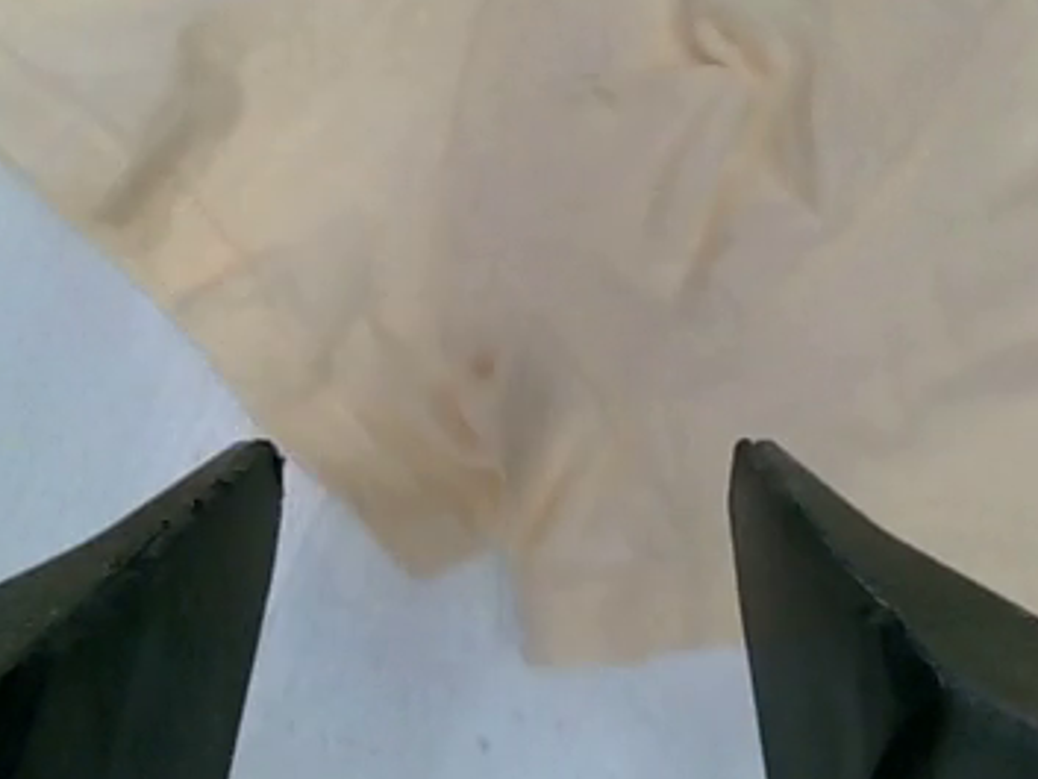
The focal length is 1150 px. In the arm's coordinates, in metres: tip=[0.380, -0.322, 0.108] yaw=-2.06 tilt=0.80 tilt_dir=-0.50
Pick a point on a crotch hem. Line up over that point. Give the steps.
Crotch hem: pixel (498, 410)
Going straight down, the gripper lands at: (521, 367)
Error right in the image ~ -0.004 m
Error up in the image ~ -0.009 m
Image right, in the arm's axes = (cos(yaw), sin(yaw)) = (cos(-2.06), sin(-2.06)) = (-0.470, -0.883)
Image up, in the arm's axes = (-sin(yaw), cos(yaw)) = (0.883, -0.470)
Move = error right * image right + error up * image up = -0.004 * (-0.470, -0.883) + (-0.009) * (0.883, -0.470) = (-0.006, 0.008) m
Goal = tip + move = (0.380, -0.322) + (-0.006, 0.008) = (0.374, -0.314) m
Distance to move = sqrt((-0.006)**2 + 0.008**2) = 0.010 m
Lined up before the move (within 0.02 m)? 0.010 < 0.02, so yes
